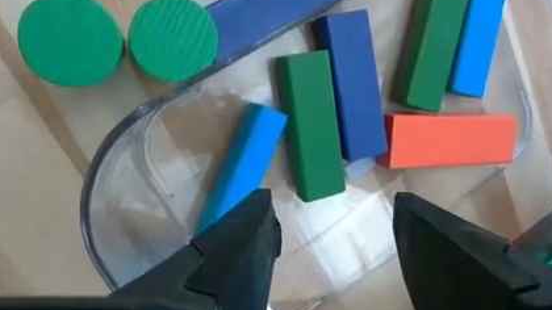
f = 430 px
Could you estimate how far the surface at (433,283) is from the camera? Its depth is about 8.2 cm.
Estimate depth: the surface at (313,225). 24.3 cm or so.
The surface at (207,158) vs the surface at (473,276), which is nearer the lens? The surface at (473,276) is nearer.
